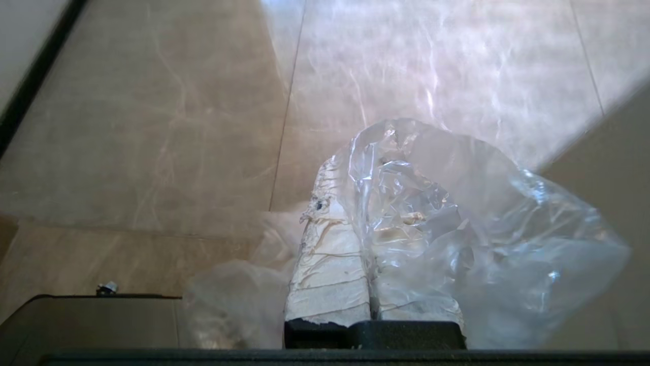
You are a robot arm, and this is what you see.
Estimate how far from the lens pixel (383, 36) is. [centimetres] approx. 98.0 centimetres
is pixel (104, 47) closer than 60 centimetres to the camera no
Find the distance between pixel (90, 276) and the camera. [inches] approx. 29.0 inches
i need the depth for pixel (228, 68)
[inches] approx. 38.1 inches
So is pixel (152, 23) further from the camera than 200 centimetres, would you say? no
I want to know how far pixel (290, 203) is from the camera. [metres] approx. 0.780 metres
